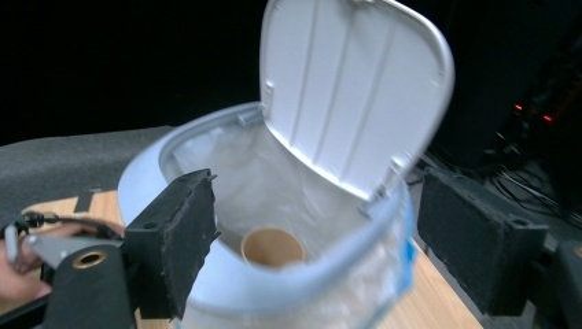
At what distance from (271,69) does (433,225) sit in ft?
0.750

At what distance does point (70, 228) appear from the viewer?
310 mm

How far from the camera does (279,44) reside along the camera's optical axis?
0.863 feet

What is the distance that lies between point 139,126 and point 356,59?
4.989 ft

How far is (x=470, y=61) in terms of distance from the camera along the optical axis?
1.323 m

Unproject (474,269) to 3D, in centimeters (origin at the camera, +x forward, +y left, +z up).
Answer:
(7.4, -4.6, -2.6)

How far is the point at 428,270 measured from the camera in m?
0.463

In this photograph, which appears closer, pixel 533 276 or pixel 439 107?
pixel 533 276

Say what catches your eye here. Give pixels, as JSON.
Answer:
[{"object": "paper cup", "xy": [272, 247]}]

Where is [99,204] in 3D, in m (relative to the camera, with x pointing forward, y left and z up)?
(0.500, 0.322, -0.069)

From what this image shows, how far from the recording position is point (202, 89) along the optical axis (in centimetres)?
144.4

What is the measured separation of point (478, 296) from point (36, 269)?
395 mm

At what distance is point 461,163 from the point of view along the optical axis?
61.79 inches

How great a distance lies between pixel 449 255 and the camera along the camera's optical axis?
8.4 centimetres

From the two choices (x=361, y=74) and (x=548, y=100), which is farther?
(x=548, y=100)

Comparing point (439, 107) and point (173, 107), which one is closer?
point (439, 107)

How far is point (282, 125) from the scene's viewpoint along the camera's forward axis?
0.303 m

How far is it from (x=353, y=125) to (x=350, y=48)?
2.29 inches
